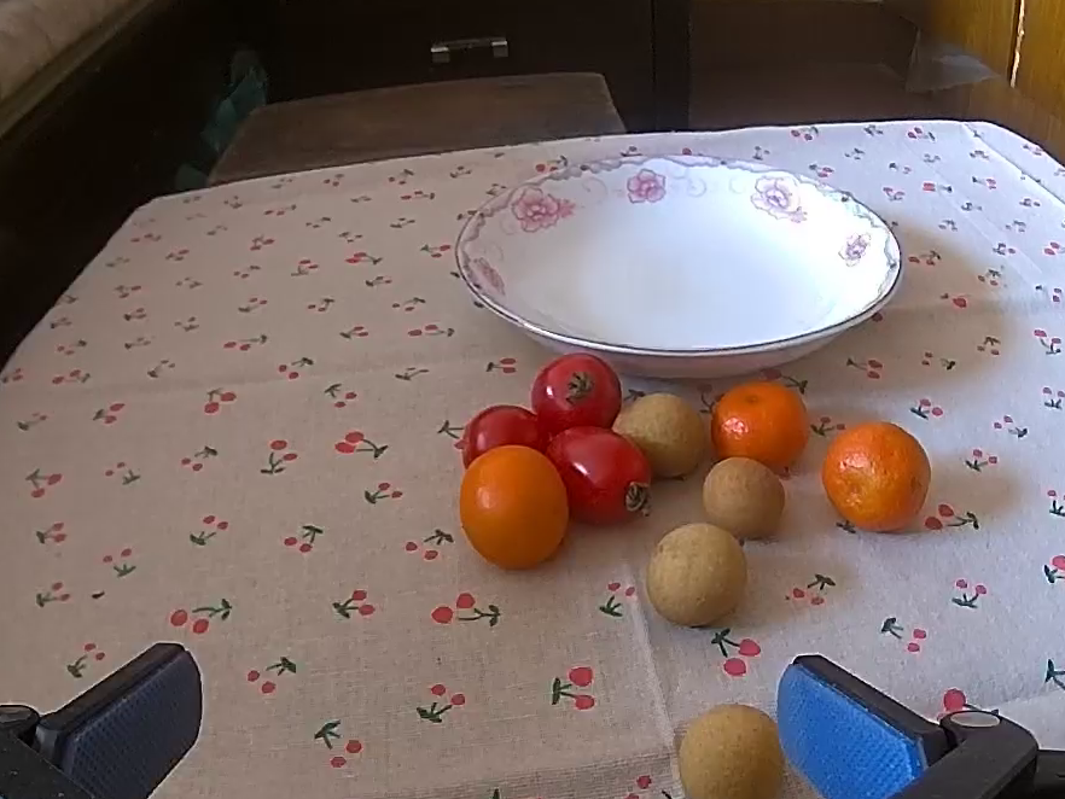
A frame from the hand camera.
If the gripper were directly over the small brown fruit near (728, 762) but should be over the oranges near (516, 506), which way should it shift to correct the error, right or left?
(a) right
(b) left
Answer: (b) left
If the column index for the oranges near (516, 506) were accidentally copied from the small round fruits near (694, 573), would it be too large or too small, with columns numbered left to right?
(a) too large
(b) too small
Answer: (a) too large
To push the plate near (861, 238) off the nearer of the photo's left and right edges, which side of it do I poke, right or left?
(a) right
(b) left
Answer: (b) left
